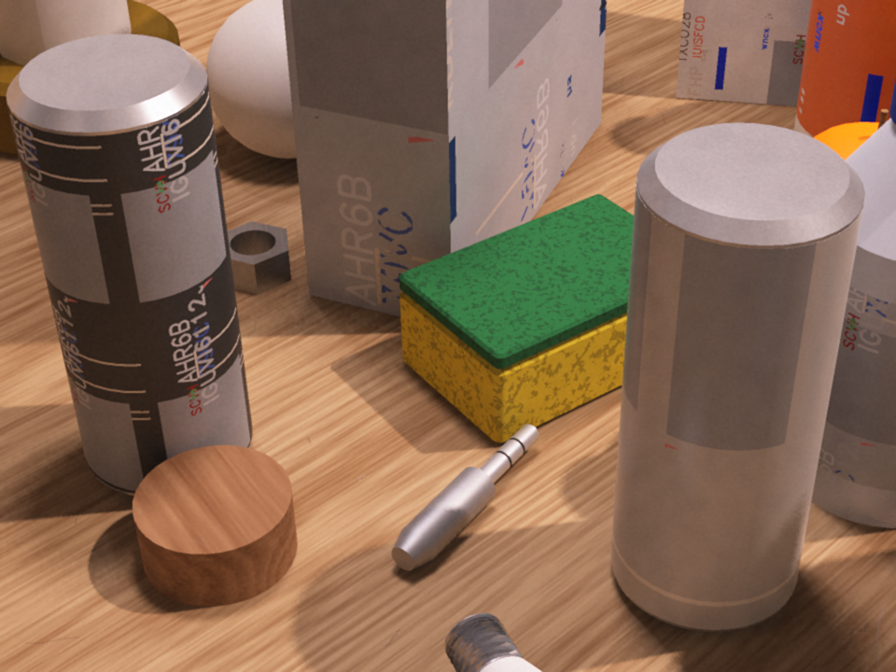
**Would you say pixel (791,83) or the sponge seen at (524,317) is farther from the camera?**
Pixel (791,83)

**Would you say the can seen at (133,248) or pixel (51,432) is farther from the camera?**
Pixel (51,432)

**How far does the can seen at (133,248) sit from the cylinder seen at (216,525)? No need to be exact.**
About 81 mm

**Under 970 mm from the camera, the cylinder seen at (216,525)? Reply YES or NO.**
YES

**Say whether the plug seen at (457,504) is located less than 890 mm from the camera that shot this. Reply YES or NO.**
YES

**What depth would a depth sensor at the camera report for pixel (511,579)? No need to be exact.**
About 422 mm

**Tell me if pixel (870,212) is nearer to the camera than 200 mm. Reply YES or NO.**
NO

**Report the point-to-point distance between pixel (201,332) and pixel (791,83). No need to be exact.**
About 331 mm

